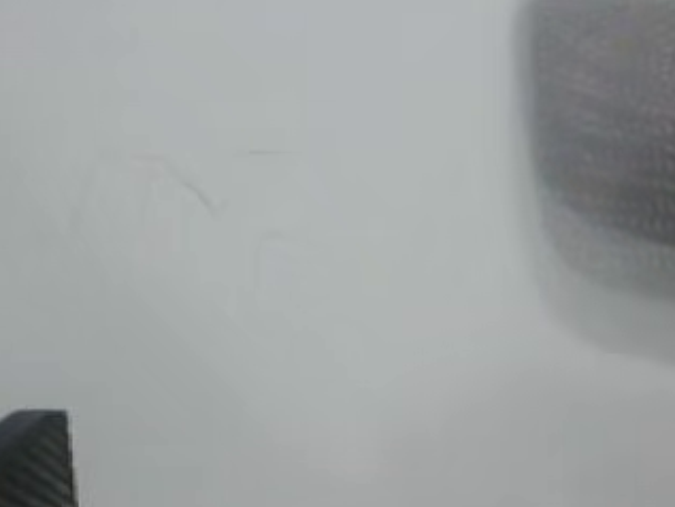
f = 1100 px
Who is nearer to the camera, point <480, 505> or point <450, 126>? Return JSON.
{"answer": "point <480, 505>"}
Depth of point <569, 175> from the viewer? (Unit: mm) A rough figure will do. Return JSON.
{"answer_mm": 460}
What's the range from the camera to point <26, 96>? (Unit: mm) A rough figure will do. Return JSON.
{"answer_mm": 468}
How far does the camera sit from point <169, 378>? (Unit: mm) A rough figure will do. Return JSON.
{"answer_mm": 390}
From this vantage point, how far off is point <37, 177>? (Unit: mm) A rough figure will do. Return JSON.
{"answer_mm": 441}
how far away is point <641, 28> from the camera in this shot
(Unit: mm) A rough figure will do. Return JSON.
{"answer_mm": 522}
What's the length of the vector from point <37, 177> to point <26, 96>? (Unit: mm) A rough figure will do. Return JSON.
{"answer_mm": 46}
